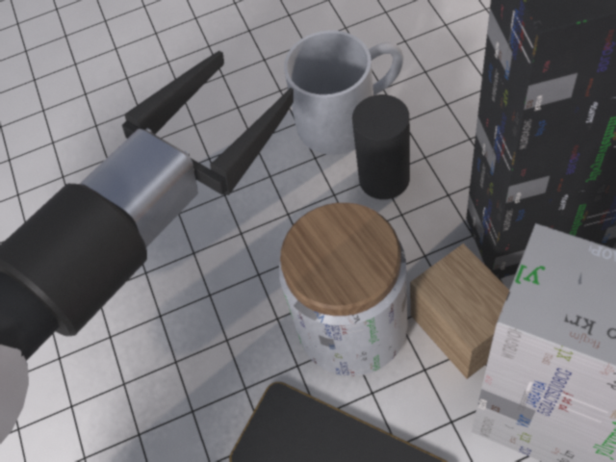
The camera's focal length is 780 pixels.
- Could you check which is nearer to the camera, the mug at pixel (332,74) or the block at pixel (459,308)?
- Pretty sure it's the block.
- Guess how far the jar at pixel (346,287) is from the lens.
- Looks like 0.511 m.
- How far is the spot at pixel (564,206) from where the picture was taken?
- The depth is 0.558 m.
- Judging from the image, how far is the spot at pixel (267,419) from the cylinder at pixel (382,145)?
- Roughly 0.231 m.
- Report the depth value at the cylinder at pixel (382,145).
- Its depth is about 0.619 m.
